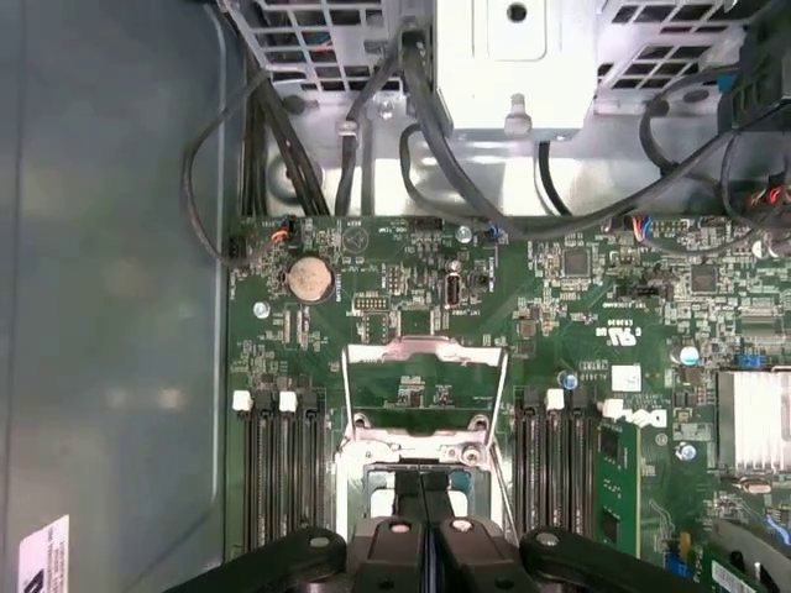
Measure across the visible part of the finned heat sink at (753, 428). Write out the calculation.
Actual size ~ 4.4 cm
Opposite edges: (753, 371), (753, 472)
Size in the image = 472 - 371 = 101 px
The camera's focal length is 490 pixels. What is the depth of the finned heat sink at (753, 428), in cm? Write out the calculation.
Depth = focal length * actual size / size in the image = 490 * 4.4 / 101 = 21.3 cm
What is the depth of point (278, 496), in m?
0.225
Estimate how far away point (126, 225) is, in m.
0.154
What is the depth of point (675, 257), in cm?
22.4
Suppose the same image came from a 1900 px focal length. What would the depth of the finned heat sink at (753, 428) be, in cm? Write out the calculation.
Depth = focal length * actual size / size in the image = 1900 * 4.4 / 101 = 82.8 cm
